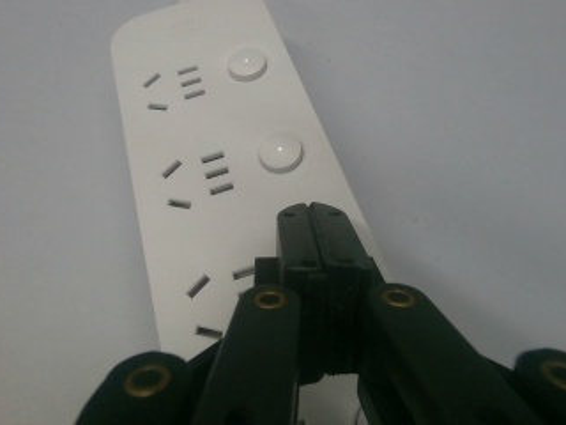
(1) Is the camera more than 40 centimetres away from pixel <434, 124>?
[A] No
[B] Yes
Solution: A
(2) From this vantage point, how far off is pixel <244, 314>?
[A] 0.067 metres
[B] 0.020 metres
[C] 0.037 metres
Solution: A
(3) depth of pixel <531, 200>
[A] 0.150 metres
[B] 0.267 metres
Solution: A
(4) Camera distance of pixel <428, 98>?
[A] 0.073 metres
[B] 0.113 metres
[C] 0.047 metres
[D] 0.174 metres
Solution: D
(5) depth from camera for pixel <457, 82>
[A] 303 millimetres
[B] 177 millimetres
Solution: B
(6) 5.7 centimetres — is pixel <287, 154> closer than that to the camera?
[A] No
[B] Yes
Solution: A
